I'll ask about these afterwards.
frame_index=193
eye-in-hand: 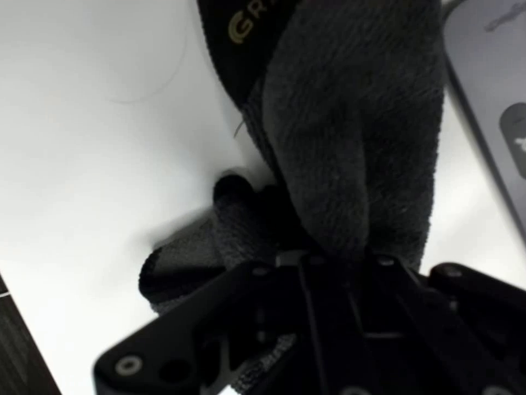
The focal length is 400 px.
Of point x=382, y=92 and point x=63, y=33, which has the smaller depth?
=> point x=382, y=92
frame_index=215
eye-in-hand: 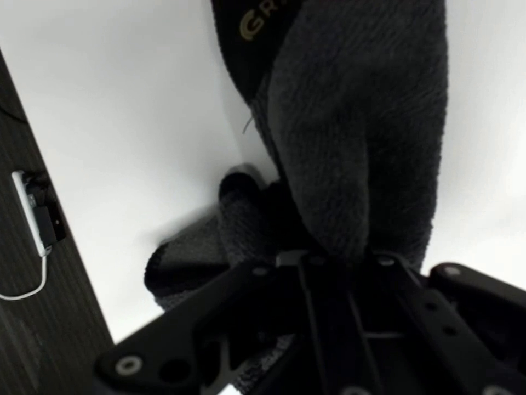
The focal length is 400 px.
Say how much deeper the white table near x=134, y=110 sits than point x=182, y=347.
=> 8.5 centimeters
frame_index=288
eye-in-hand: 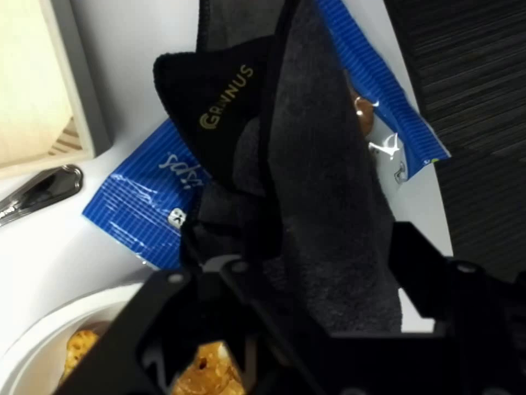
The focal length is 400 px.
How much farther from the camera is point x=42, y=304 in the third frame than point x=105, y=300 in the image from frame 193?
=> 3.2 centimeters
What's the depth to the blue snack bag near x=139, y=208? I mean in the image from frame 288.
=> 20.4 centimeters
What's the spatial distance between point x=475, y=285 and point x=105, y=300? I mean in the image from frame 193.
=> 16.3 centimeters
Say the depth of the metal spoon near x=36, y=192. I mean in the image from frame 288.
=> 21.6 centimeters
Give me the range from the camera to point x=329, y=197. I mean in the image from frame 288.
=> 18.5 centimeters
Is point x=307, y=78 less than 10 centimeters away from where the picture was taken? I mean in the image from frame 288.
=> no
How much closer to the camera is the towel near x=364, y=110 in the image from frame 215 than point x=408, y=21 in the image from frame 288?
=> 92.0 centimeters
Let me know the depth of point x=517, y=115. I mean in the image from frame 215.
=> 16.1 centimeters
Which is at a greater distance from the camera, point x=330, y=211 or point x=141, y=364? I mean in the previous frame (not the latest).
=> point x=330, y=211
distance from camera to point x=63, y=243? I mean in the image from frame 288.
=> 22.7 centimeters
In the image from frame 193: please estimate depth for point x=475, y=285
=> 11.5 centimeters
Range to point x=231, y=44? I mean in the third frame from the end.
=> 14.5 centimeters
